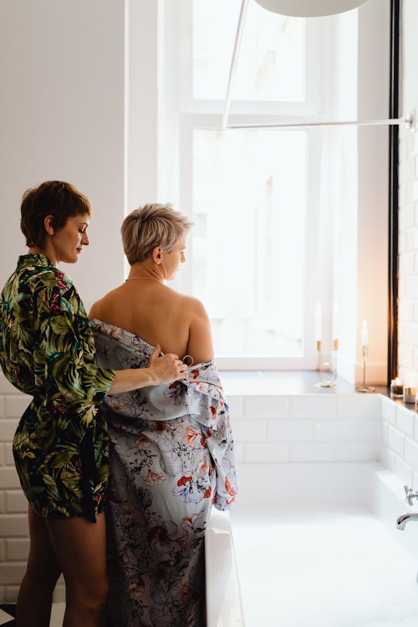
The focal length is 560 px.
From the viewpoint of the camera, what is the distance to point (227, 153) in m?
3.22

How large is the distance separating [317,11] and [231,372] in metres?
1.95

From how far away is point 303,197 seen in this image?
321cm

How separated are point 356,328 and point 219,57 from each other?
1699 mm

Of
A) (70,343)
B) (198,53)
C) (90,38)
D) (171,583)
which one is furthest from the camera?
(198,53)

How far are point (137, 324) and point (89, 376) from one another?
11.7 inches

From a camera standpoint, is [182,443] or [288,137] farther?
[288,137]

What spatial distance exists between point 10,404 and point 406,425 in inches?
63.4

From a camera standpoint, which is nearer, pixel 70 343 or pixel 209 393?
pixel 70 343

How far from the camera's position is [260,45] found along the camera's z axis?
3.20 metres

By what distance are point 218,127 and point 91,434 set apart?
6.94 feet

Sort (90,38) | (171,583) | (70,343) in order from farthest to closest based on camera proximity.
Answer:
(90,38), (171,583), (70,343)

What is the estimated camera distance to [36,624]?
68.6 inches

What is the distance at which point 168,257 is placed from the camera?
178 centimetres

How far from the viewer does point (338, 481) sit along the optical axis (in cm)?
252

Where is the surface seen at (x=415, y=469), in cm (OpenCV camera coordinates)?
(78, 59, 210)

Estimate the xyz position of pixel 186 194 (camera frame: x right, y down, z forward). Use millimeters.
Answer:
(-125, -665, 3123)

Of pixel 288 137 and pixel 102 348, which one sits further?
pixel 288 137

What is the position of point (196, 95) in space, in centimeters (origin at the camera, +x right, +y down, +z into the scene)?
(-7, -123, 315)

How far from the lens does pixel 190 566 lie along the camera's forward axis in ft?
5.42

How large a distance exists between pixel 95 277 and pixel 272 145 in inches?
58.2

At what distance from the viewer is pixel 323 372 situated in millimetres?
3123

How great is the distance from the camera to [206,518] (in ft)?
5.48
